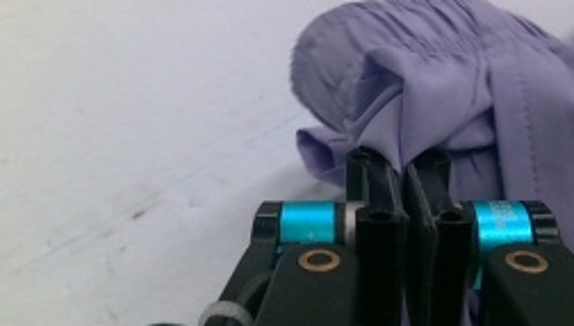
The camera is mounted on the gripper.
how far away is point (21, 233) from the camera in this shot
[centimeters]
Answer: Somewhere near 18.1 centimeters.
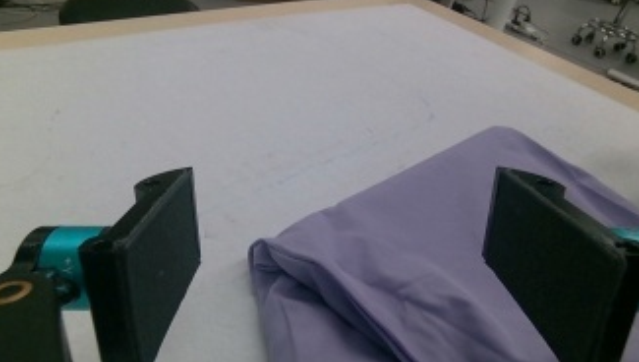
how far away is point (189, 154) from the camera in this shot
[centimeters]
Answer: Somewhere near 23.5 centimeters.
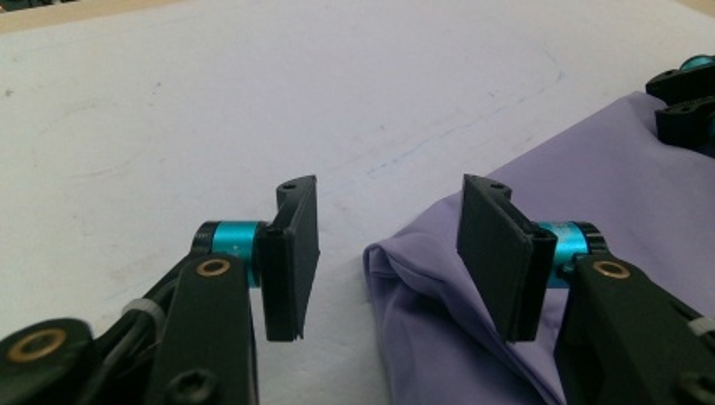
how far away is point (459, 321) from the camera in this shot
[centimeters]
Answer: Somewhere near 10.9 centimeters.
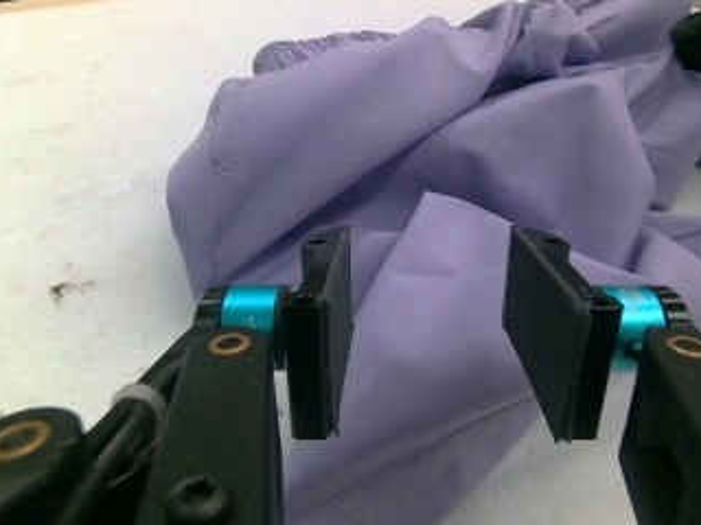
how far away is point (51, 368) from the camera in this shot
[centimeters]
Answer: Somewhere near 14.9 centimeters.
